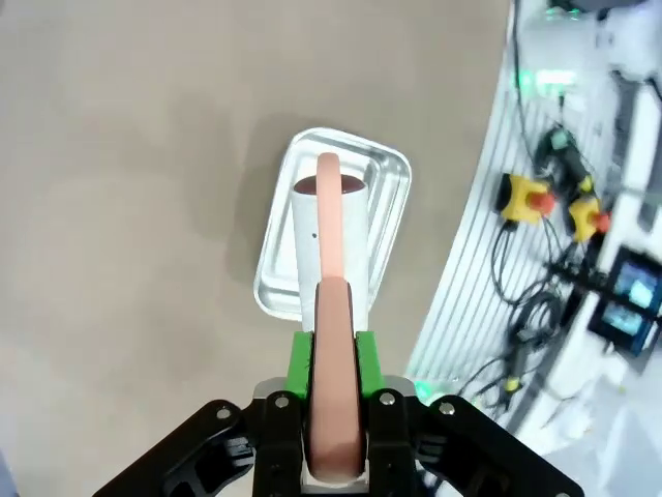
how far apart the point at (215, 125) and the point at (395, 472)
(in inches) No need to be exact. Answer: Approximately 13 in.
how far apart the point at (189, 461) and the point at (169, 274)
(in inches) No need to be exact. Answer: Approximately 13 in.
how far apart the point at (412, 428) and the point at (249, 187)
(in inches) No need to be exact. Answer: Approximately 12 in.
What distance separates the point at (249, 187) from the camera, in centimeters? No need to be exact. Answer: The point at (249, 187) sits about 37 cm away.
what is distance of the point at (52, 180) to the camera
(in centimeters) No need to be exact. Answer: Maybe 30 cm.
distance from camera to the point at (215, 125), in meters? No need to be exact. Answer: Looks like 0.34 m.
